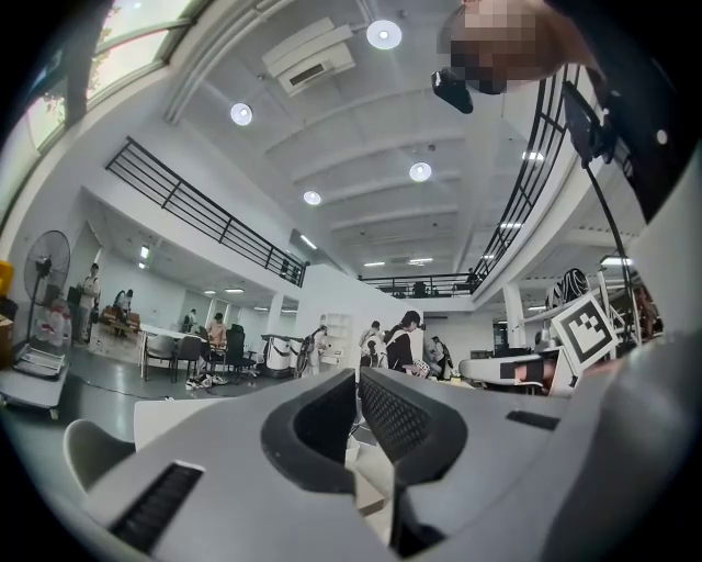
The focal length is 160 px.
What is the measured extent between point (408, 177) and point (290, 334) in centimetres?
777.9

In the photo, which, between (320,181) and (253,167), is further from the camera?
(320,181)

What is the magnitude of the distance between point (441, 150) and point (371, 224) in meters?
3.686

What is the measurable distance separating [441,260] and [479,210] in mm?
4175

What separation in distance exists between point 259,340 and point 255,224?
3104mm

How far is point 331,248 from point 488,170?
21.060 ft

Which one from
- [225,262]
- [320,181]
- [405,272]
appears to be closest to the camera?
[225,262]

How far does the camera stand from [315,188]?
17.003ft

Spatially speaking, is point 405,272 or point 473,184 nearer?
point 473,184

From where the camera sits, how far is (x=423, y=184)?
4597mm

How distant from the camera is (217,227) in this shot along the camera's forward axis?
3.081 m

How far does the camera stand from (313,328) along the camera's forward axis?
468.2 centimetres

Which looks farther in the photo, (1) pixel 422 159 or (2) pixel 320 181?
(2) pixel 320 181

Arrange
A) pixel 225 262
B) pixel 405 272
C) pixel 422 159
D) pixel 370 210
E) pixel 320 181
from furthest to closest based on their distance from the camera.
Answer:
1. pixel 405 272
2. pixel 370 210
3. pixel 320 181
4. pixel 422 159
5. pixel 225 262

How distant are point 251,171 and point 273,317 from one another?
13.834ft

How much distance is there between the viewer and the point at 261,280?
4.060 m

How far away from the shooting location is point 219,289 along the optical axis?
4.947 metres

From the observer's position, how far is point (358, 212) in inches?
238.62

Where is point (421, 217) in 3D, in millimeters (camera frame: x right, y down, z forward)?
(2575, -2571, 5865)

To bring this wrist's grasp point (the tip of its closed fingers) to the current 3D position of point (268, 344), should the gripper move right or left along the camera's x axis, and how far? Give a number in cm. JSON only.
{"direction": "left", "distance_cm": 210.2}

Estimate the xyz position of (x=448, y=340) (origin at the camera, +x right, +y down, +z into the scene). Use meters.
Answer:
(3.221, 1.963, 5.116)

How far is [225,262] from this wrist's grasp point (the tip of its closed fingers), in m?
4.257

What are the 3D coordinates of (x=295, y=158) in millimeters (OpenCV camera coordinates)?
(-1794, -3801, 4113)

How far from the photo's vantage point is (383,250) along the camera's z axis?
317.03 inches

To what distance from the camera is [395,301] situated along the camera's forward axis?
4.132m

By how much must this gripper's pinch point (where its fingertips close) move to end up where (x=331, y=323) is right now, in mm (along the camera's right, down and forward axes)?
(-658, 1041, 4406)

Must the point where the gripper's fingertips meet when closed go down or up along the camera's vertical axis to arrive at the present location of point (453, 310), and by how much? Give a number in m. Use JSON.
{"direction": "down", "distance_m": 0.742}
